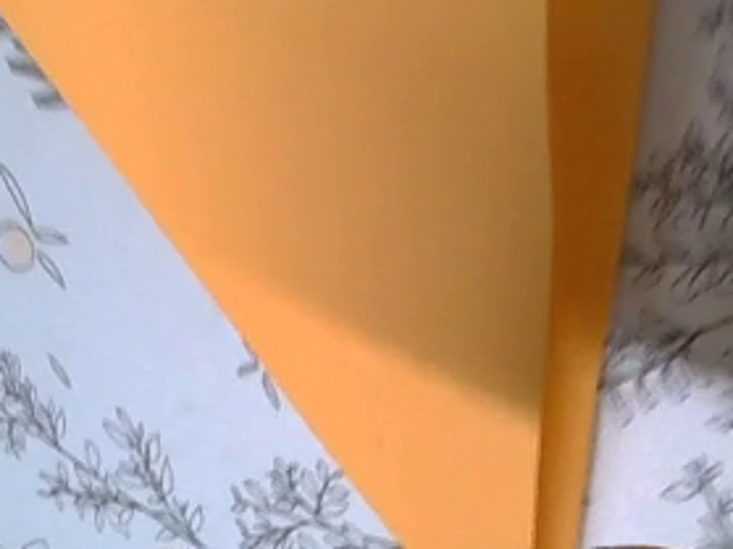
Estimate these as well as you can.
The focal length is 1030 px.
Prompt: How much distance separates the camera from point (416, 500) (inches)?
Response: Roughly 5.4 in

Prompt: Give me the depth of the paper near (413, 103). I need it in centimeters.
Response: Roughly 11.7 cm

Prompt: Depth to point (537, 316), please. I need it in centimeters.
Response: Roughly 11.9 cm

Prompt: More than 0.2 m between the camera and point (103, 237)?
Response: No

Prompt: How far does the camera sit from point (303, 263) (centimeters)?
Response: Roughly 13.4 cm

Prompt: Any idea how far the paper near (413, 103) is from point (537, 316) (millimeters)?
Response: Roughly 28 mm

